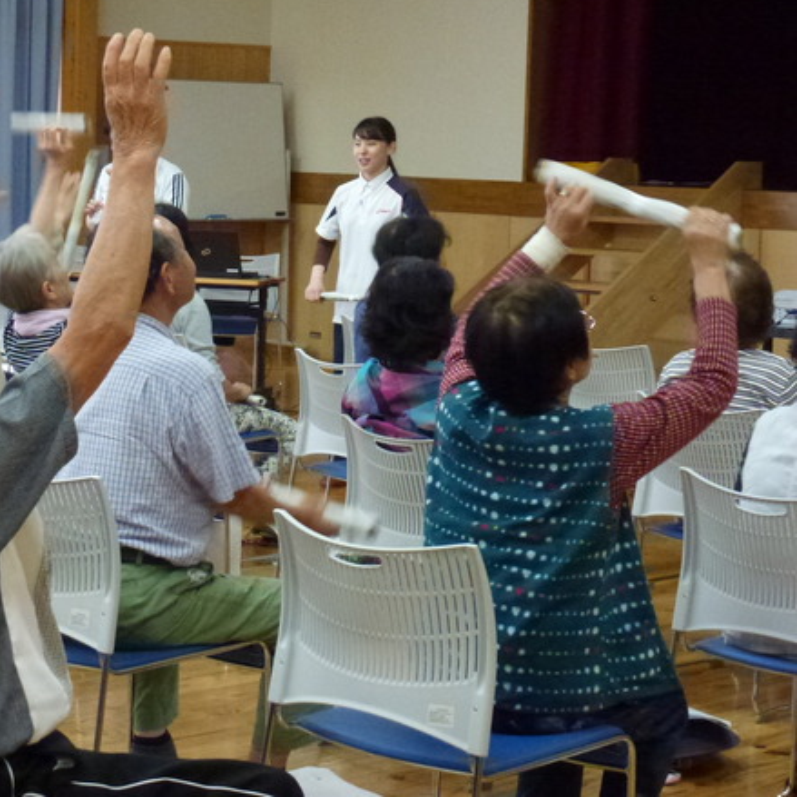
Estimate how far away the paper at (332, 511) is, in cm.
472.0
